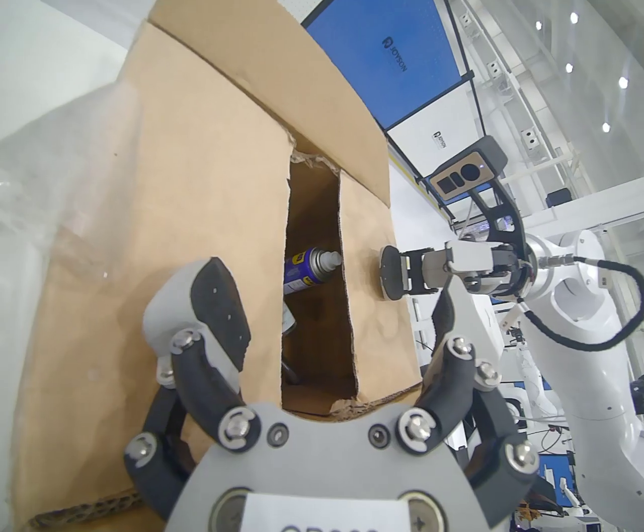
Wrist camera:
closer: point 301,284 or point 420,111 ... point 301,284
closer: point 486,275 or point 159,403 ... point 159,403
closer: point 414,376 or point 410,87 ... point 414,376
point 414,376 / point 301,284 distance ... 0.167 m
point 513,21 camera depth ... 4.001 m
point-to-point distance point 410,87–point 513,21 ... 4.224 m
